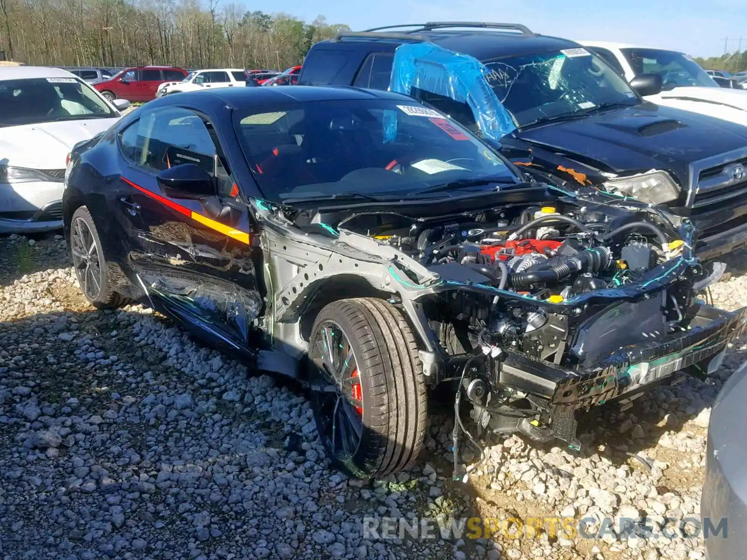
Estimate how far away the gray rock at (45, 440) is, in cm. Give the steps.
Edge pixels: (32, 439), (61, 439)
True span ≈ 14.7 cm
Span in the image = 61 - 32 = 29 px
Focal length ≈ 700 px
Distance from the camera = focal length * true span / span in the image = 700 * 14.7 / 29 = 354.8 cm
